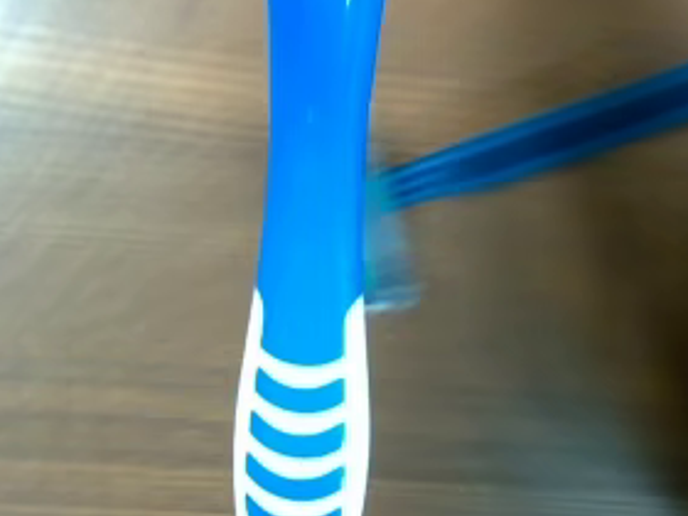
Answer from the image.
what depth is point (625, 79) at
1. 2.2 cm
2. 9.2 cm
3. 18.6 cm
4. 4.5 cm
3. 18.6 cm
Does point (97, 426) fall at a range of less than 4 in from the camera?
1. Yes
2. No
2. No
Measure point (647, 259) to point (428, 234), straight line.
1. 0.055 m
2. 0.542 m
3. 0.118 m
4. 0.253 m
1. 0.055 m
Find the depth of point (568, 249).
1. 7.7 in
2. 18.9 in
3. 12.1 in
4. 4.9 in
1. 7.7 in
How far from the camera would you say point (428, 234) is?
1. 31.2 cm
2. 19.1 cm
2. 19.1 cm
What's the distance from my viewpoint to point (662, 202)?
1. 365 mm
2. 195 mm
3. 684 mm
2. 195 mm
